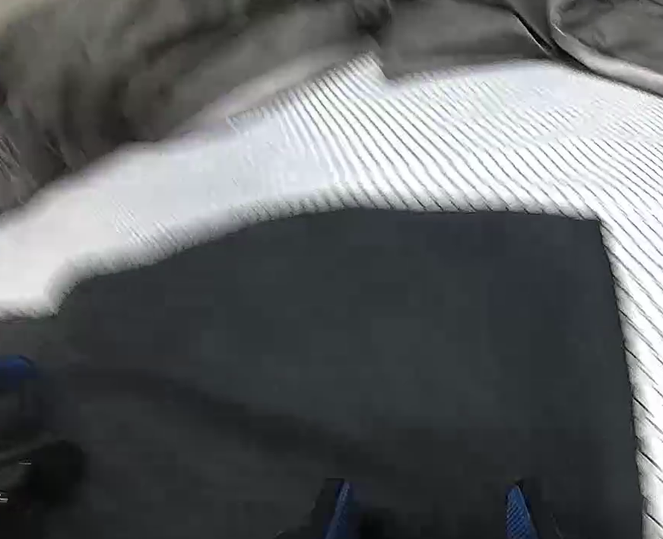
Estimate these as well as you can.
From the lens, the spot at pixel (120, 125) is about 0.515m away.
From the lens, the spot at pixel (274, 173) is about 0.408m away.
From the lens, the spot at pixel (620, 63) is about 0.402m away.
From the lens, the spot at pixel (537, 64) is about 0.461m away.
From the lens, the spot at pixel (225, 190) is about 0.412m away.
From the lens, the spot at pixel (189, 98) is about 0.503m away.
